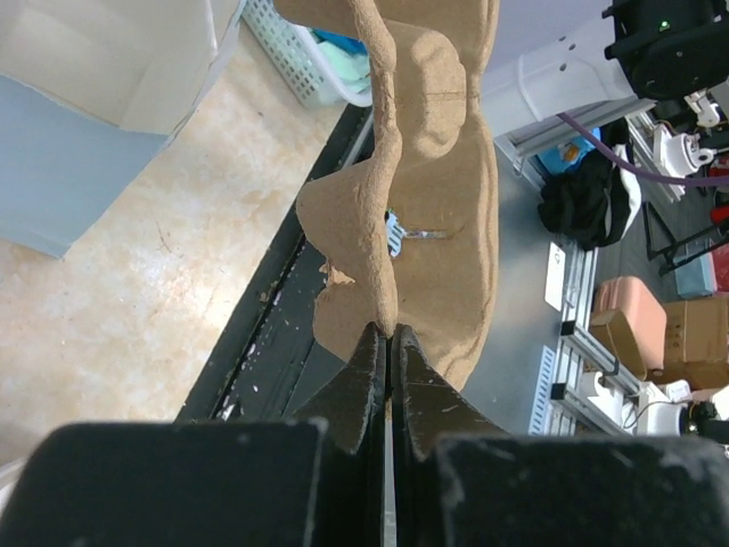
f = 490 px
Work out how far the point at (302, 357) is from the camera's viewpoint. 54.8 cm
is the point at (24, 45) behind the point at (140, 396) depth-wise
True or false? False
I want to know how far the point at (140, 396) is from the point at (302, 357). 16.7 cm
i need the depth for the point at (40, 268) 41.9 cm
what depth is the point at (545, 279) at 87.1 cm
